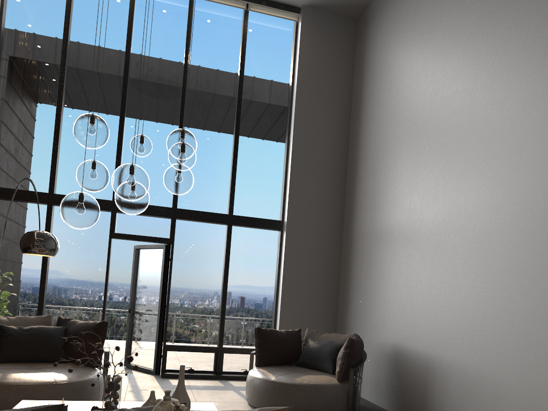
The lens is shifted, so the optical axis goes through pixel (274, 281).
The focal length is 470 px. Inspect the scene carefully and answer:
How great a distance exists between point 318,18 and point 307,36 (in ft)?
1.18

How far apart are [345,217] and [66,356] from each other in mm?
4569

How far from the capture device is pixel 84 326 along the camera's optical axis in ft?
16.7

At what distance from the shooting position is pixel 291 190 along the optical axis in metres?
7.35

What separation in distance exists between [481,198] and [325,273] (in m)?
3.34

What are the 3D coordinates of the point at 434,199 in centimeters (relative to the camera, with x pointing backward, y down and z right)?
(-514, -90, 176)

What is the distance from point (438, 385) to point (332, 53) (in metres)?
5.55

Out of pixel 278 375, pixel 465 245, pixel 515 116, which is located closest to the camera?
pixel 515 116

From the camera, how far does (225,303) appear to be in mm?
7207

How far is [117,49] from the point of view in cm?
697

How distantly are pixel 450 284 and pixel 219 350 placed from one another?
3.71 m

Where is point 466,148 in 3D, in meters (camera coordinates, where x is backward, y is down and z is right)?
(-4.68, -1.33, 1.92)

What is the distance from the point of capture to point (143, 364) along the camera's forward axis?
7.26 meters

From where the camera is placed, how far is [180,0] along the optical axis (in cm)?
723

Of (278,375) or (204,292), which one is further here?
(204,292)

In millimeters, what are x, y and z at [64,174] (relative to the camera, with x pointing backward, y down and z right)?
(-6750, -1550, -3019)

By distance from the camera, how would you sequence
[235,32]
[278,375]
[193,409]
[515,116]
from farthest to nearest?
[235,32], [278,375], [515,116], [193,409]

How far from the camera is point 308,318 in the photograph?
738cm

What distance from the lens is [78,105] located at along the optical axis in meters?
6.82

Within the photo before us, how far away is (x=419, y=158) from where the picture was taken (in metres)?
5.50

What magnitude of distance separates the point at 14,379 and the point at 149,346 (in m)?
3.12

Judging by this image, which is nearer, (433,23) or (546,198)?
(546,198)
